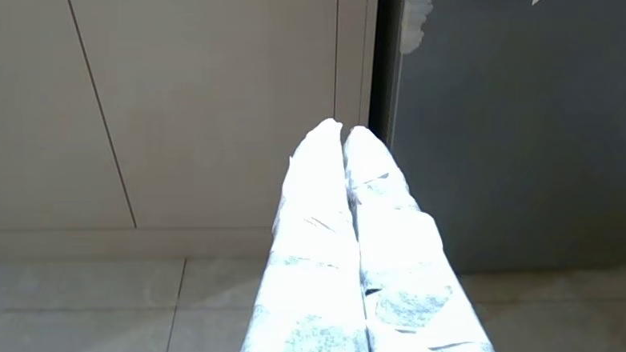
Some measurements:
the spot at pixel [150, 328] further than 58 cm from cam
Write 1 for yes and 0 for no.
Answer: 1
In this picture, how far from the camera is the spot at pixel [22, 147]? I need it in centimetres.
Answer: 105.7 cm
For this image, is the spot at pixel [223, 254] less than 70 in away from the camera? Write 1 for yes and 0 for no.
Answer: 1
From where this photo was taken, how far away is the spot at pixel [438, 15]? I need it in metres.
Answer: 0.827 m
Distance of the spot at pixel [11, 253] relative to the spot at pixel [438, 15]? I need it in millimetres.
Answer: 1128 mm
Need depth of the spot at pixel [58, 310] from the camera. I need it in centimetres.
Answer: 117.9 cm
